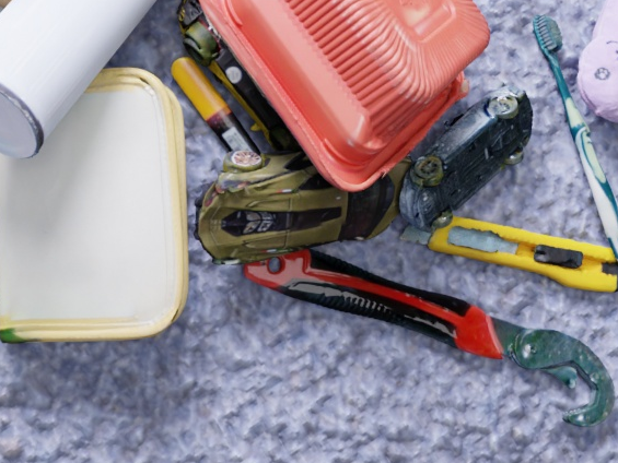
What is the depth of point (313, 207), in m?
0.62
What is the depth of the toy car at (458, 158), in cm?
67.2
